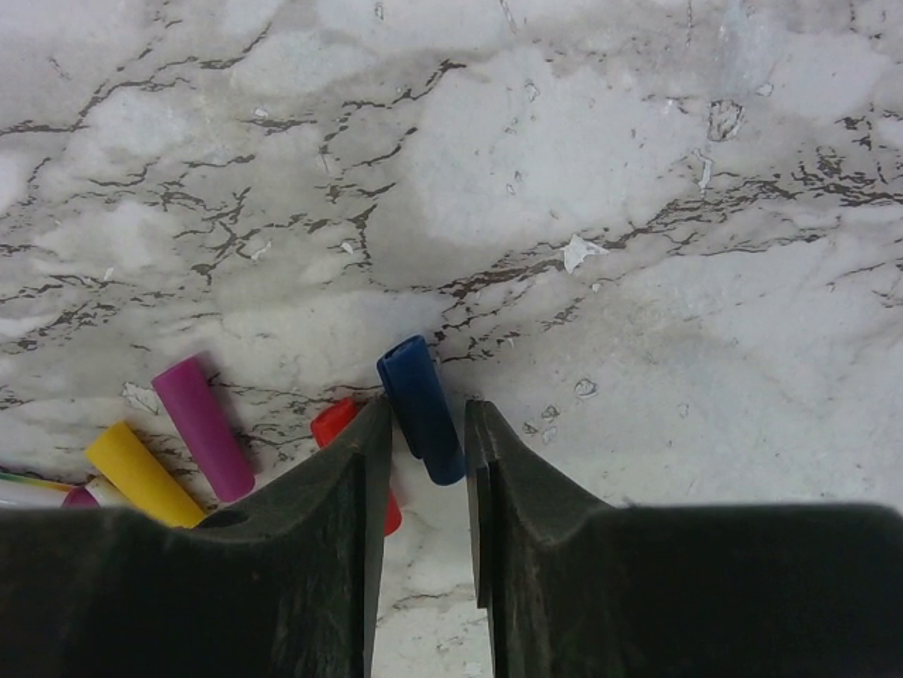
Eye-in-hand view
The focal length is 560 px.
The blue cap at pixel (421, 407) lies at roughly 14.3 centimeters from the camera.
